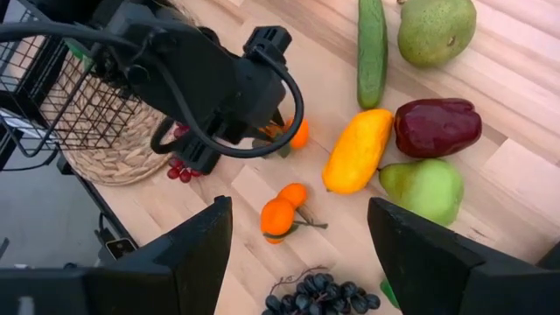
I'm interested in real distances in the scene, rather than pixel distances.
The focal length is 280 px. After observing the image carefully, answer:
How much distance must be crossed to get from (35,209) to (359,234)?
2.38 m

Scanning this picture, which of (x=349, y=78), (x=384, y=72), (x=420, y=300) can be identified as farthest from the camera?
(x=349, y=78)

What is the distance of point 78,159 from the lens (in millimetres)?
545

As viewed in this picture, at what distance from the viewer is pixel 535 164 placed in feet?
1.00

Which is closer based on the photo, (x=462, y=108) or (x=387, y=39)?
(x=462, y=108)

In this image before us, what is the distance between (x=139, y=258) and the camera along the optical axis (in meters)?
0.06

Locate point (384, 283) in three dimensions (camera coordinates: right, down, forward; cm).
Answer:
(12.3, 14.1, 32.2)

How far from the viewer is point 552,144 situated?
0.30m

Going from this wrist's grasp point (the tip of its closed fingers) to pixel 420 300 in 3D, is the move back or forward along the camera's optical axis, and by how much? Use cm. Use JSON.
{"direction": "back", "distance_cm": 3.4}

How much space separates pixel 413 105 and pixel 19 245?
261.9 centimetres

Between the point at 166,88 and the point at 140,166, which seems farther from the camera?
the point at 140,166

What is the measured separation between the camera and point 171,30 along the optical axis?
166mm

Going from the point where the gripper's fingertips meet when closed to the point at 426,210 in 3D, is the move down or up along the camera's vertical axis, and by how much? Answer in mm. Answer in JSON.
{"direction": "down", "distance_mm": 32}

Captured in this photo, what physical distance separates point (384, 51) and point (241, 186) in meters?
0.27

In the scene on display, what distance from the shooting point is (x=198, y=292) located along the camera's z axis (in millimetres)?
71

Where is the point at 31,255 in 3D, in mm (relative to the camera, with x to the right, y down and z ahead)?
(-1658, 641, 1892)

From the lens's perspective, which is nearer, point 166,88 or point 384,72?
point 166,88

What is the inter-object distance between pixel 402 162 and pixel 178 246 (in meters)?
0.33

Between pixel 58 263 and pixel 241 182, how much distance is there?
2.00 meters

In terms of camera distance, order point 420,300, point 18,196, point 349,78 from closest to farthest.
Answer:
point 420,300
point 349,78
point 18,196

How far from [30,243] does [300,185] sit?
2362 mm

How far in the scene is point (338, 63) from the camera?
15.62 inches

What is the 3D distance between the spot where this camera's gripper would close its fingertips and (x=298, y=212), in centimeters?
29.2

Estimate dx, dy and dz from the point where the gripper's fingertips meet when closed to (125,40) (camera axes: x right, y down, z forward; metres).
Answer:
(-0.096, -0.086, 0.050)

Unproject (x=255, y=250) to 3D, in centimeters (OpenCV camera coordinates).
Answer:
(-3.2, 13.2, 41.3)

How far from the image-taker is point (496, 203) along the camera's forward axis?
0.31 m

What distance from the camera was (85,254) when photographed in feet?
5.58
